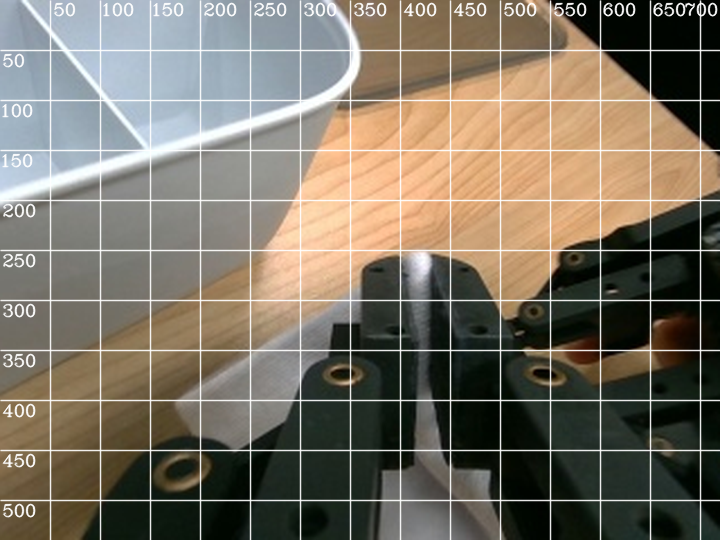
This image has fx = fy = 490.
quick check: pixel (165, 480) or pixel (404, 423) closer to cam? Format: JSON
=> {"estimate": "pixel (165, 480)"}
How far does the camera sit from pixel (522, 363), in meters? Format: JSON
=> {"estimate_m": 0.075}
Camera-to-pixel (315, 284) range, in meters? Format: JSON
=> {"estimate_m": 0.250}
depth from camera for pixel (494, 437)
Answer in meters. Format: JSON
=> {"estimate_m": 0.082}
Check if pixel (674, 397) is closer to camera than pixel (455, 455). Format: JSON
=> {"estimate": false}
